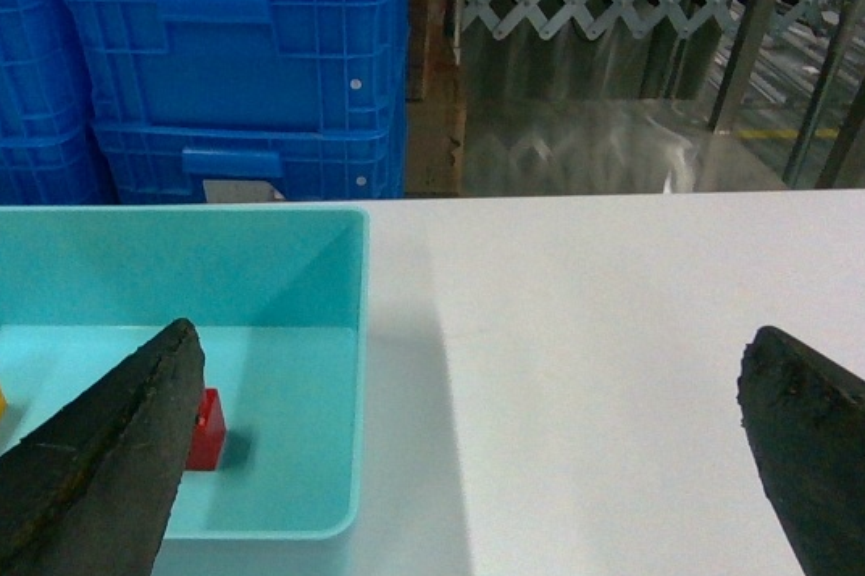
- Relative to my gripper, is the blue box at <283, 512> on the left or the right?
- Left.
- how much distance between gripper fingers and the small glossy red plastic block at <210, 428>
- ~0.286 meters.
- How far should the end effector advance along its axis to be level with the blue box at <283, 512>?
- ~0.151 meters.
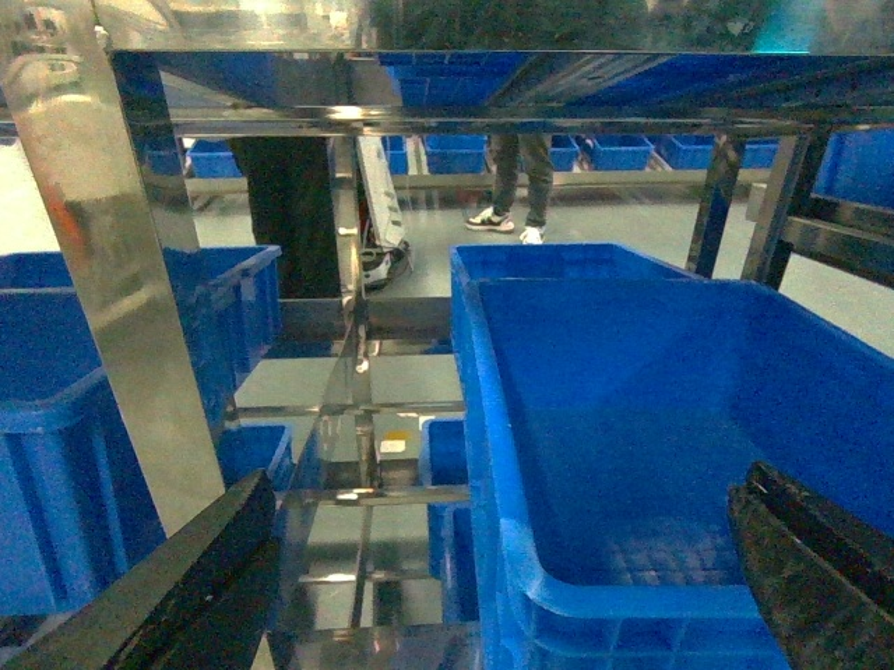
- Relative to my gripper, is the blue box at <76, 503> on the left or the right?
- Left.
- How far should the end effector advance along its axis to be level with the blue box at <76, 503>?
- ~0.195 meters.
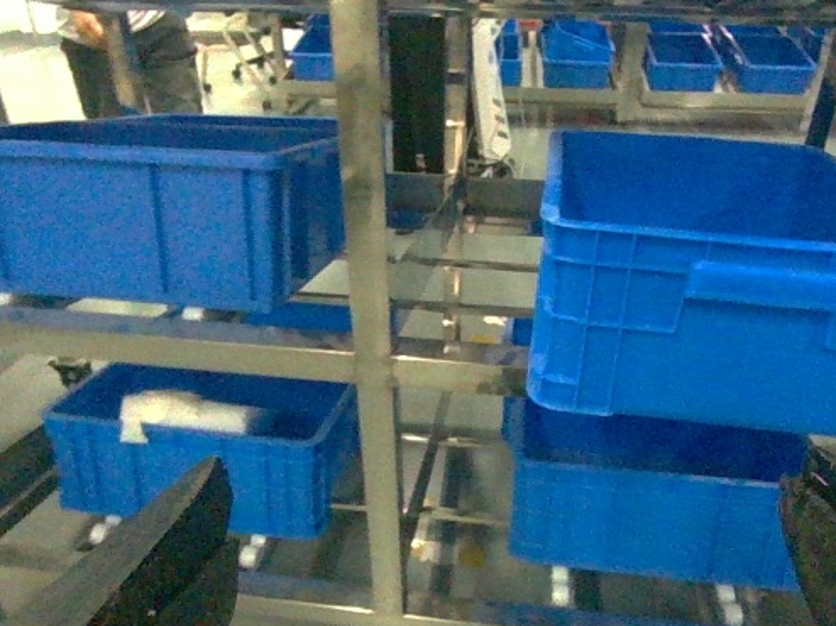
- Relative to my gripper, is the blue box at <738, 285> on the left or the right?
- Right.
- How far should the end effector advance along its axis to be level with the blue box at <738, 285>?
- ~0.344 meters.
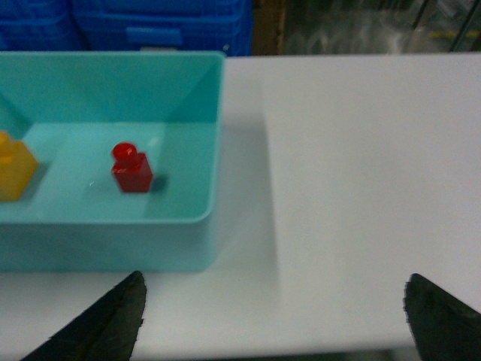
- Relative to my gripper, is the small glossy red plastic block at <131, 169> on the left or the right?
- Left.
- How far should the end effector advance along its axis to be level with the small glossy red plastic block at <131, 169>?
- ~0.201 meters.
